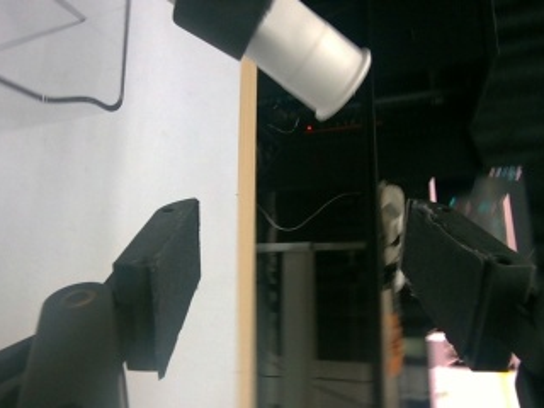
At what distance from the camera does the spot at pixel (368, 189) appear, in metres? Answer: 1.256
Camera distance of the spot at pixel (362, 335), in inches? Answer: 65.8
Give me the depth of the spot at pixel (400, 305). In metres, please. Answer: 1.508
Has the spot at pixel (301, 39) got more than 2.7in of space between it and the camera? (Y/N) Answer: Y.
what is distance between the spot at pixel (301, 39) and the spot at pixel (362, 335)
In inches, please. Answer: 68.3
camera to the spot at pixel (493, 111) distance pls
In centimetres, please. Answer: 166.0
